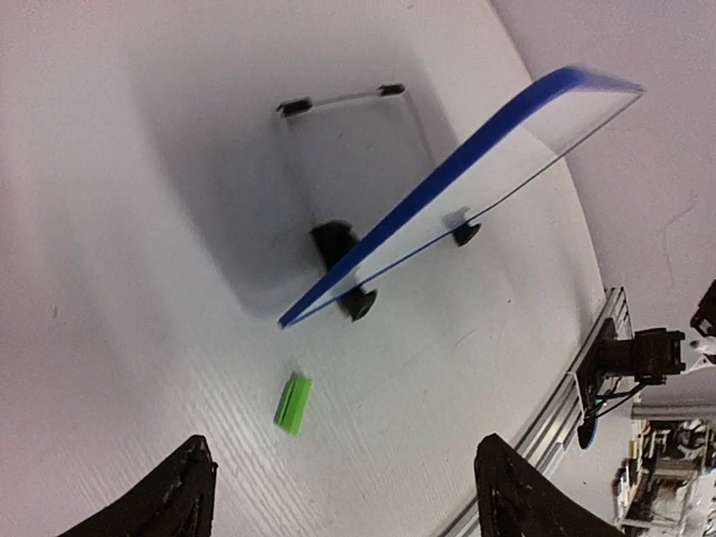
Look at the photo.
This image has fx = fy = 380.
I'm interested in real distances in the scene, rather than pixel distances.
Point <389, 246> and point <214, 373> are 5.8 inches apart.
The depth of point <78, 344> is 7.2 inches.
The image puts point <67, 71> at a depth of 7.6 inches.
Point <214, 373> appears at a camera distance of 8.9 inches.
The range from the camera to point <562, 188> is 22.9 inches.
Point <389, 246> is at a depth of 6.1 inches.
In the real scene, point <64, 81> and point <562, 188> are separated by 27.0 inches, point to point.
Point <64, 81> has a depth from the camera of 7.6 inches.
